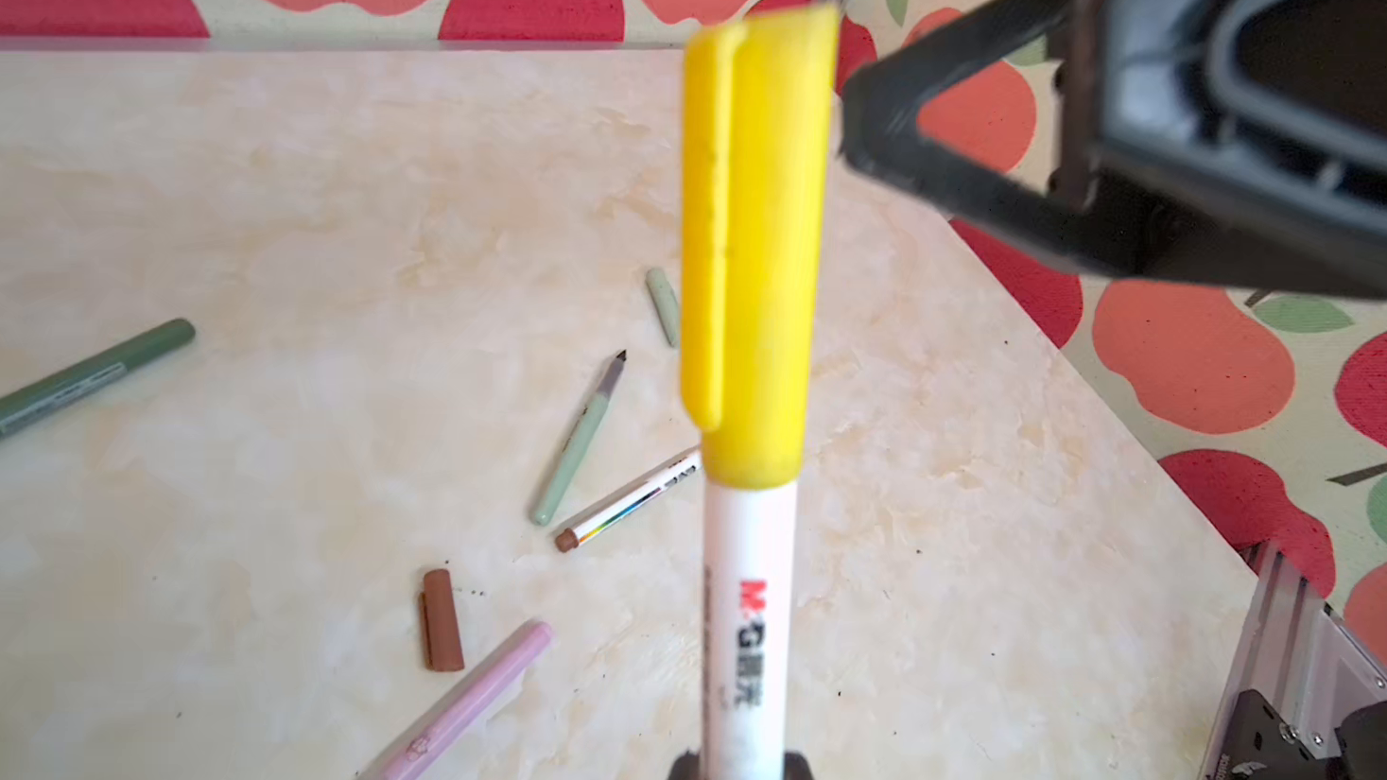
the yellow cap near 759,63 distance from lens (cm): 5.5
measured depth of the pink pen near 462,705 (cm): 26.3
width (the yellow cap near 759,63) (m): 0.013
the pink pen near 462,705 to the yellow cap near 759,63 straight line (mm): 276
